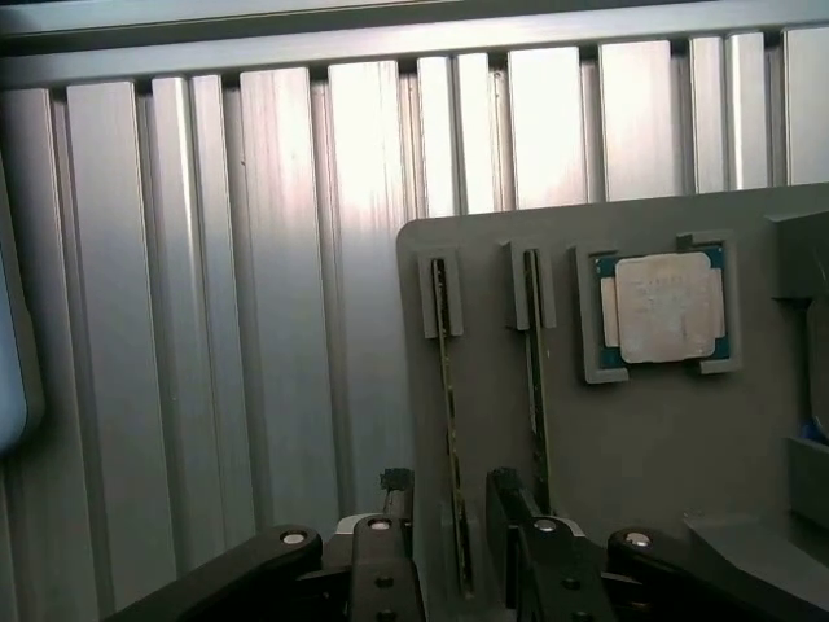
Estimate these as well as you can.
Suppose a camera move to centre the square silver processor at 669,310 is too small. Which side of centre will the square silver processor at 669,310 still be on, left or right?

right

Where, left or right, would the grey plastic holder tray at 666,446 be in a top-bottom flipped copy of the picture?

right

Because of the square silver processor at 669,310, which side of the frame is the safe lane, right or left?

left

